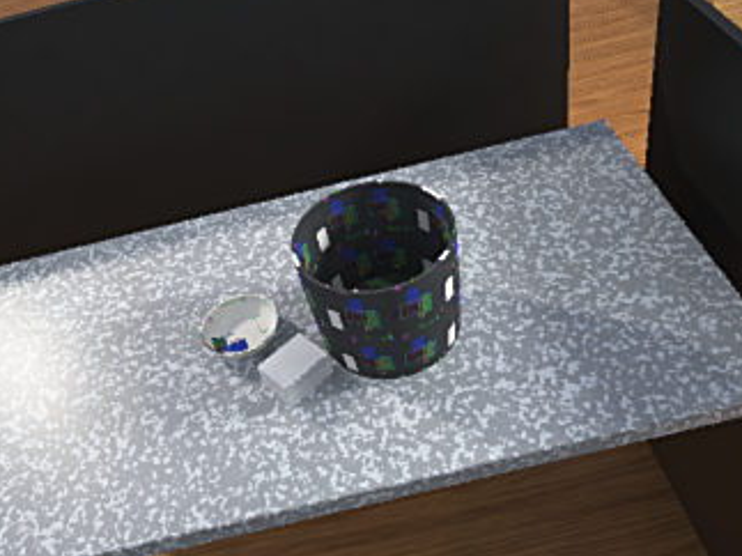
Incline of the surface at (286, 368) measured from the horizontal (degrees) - 1°
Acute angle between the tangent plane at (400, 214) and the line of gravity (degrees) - 2°
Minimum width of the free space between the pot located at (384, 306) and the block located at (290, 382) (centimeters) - 0.9cm
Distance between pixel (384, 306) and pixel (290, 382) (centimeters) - 16.8cm
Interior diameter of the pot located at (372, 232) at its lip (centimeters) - 19.2cm
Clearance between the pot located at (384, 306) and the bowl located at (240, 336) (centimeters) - 5.5cm
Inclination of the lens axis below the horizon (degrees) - 45°
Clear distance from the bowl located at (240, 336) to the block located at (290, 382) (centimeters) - 3.2cm
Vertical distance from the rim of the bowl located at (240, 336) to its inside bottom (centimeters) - 2.5cm
